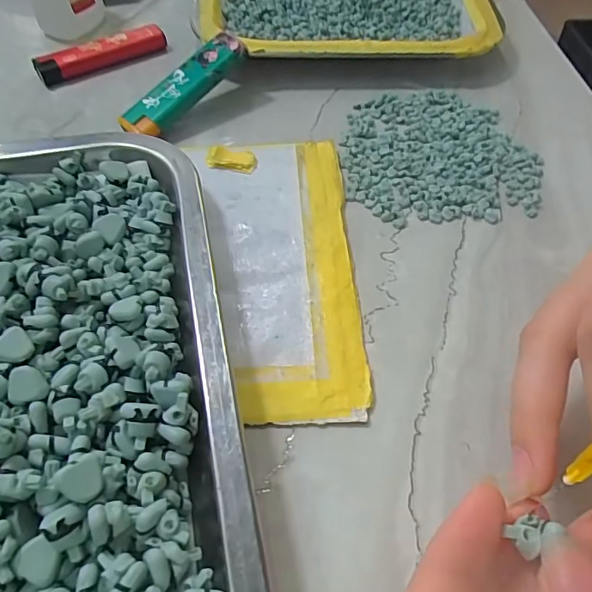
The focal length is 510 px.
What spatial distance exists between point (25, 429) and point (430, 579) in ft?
0.402

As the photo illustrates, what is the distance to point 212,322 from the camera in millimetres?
184

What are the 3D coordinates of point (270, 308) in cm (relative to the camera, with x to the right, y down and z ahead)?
(-1.1, 0.5, 21.2)

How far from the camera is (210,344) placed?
17.8 cm

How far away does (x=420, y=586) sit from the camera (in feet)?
0.398

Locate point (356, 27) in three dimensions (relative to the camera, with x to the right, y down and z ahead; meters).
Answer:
(0.040, -0.178, 0.342)

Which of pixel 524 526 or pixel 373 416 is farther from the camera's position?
pixel 373 416

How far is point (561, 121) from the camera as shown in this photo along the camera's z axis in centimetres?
29.5

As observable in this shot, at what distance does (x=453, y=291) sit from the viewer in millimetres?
223

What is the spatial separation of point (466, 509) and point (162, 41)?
0.323m

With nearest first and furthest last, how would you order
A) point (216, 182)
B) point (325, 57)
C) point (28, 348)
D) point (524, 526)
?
point (524, 526)
point (28, 348)
point (216, 182)
point (325, 57)

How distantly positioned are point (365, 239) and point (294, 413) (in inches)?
3.66

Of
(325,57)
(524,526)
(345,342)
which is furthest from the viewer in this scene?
(325,57)

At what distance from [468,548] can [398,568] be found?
1.77 inches

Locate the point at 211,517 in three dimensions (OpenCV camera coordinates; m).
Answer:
(-0.026, 0.068, 0.157)

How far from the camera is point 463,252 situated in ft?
0.777

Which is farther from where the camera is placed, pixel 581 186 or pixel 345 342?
pixel 581 186

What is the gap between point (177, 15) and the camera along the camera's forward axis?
360 millimetres

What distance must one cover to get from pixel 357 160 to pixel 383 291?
84 millimetres

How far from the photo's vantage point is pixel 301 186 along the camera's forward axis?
0.251 m

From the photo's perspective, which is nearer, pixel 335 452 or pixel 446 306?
pixel 335 452

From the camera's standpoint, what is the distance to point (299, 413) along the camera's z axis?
0.613 ft

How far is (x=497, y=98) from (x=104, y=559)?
307 millimetres
